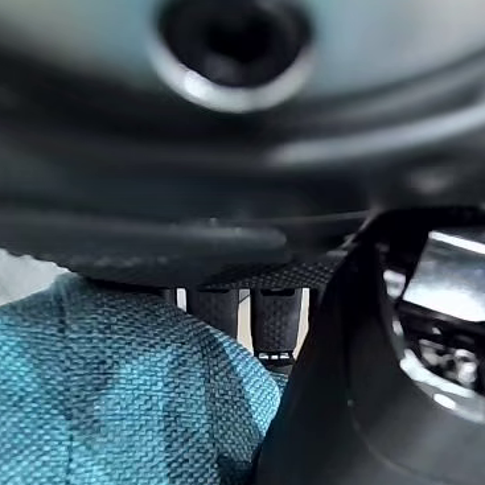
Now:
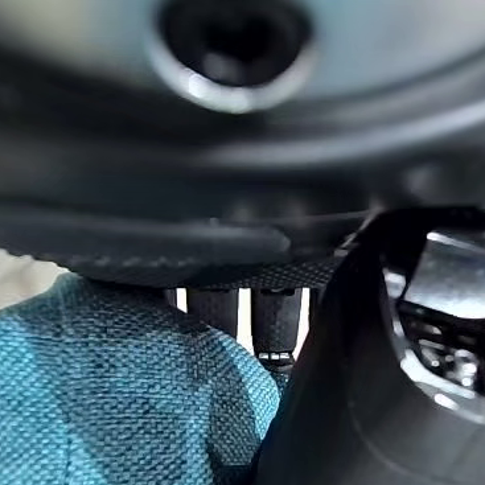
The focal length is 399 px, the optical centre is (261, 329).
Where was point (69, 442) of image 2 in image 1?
moved
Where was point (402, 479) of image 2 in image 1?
on the gripper
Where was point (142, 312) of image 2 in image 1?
on the gripper
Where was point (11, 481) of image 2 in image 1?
moved
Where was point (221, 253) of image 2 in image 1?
on the gripper
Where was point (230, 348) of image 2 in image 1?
on the gripper
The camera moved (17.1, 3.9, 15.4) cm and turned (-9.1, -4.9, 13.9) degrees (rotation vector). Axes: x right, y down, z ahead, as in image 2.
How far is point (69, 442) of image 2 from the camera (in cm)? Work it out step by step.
Match in image 1: it moved, so can't triangulate
Depth: about 6.6 cm
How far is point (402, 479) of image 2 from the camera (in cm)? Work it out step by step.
Match in image 1: it moves with the camera, so can't triangulate
Depth: about 5.6 cm
